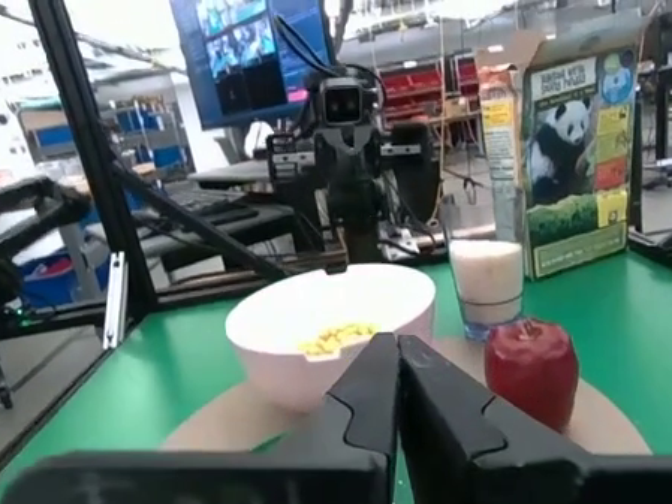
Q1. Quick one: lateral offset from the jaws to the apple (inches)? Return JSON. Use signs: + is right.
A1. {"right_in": 4.3}

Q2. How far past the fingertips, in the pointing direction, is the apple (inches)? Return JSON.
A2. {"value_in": 7.5}

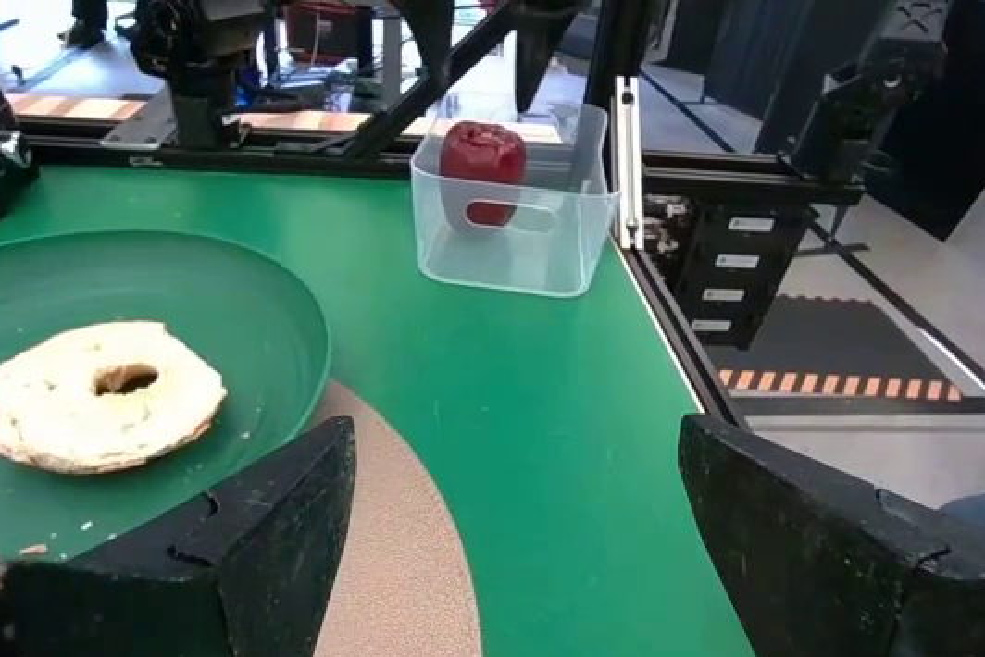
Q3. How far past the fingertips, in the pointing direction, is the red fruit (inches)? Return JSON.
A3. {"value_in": 13.9}

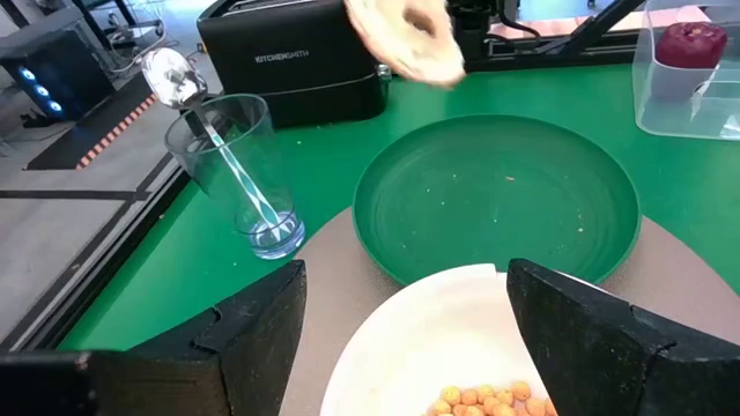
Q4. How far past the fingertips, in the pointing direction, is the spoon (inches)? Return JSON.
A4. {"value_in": 9.8}

